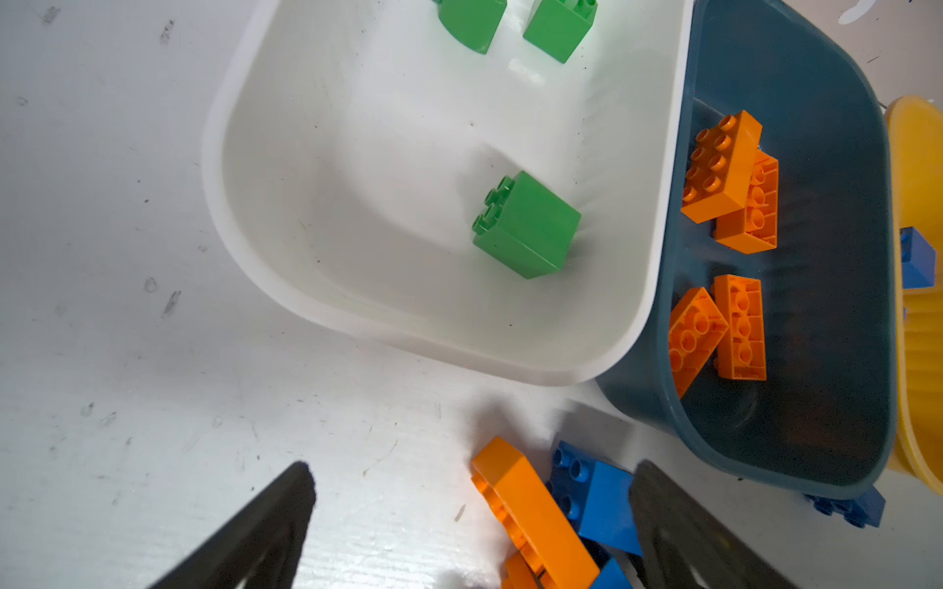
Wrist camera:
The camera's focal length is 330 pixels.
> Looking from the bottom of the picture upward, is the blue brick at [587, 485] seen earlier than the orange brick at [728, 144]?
yes
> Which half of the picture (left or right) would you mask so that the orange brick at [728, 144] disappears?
right
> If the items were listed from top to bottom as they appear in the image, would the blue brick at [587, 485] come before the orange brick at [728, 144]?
no
